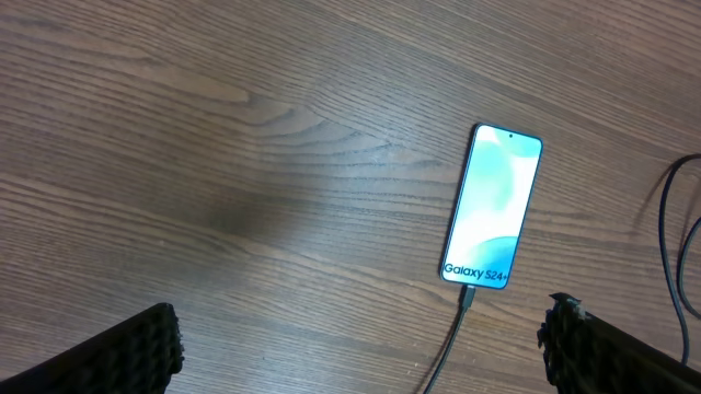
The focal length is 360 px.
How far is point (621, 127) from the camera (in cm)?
37.5
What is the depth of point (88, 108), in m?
0.284
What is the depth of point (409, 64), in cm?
32.5
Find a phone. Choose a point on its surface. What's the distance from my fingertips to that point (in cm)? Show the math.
Where the fingertips would meet: pixel (347, 323), depth ≈ 9.5 cm
Phone: pixel (502, 162), depth ≈ 34.0 cm
Ahead = object depth − fingertip depth = 34.0 − 9.5 = 24.5 cm
Right of the fingertips ≈ 14.6 cm
Down from the fingertips ≈ -6.8 cm
Distance = √(ahead² + right² + down²) = √(24.5² + 14.6² + (-6.8)²) = 29.3 cm
